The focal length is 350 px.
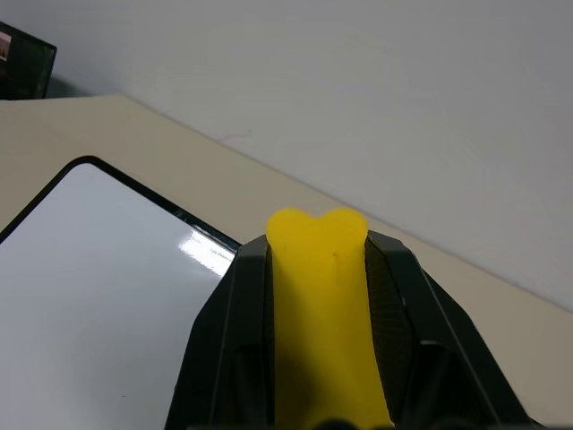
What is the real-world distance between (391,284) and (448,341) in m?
0.01

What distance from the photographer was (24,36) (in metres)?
0.72

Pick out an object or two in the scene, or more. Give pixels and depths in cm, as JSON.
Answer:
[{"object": "small yellow eraser", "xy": [326, 313], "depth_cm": 8.6}]

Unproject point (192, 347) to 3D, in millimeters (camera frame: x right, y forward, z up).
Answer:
(-16, 62, -23)

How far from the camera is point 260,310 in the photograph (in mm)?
65

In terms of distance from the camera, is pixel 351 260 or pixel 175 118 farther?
pixel 175 118

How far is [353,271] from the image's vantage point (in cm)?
8.8

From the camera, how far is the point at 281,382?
8.4cm

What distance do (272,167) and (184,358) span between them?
635mm

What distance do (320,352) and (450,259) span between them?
48.7 cm

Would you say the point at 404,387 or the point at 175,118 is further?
the point at 175,118

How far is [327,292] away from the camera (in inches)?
3.42

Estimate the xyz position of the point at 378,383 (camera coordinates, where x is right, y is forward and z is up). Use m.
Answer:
(0.022, 0.081, -0.039)

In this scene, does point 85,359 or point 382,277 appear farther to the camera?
point 85,359

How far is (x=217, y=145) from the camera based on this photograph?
2.331 ft

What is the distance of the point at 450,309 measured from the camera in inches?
2.61

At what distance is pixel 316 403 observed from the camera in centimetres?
8.1

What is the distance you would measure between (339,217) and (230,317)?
0.137 ft
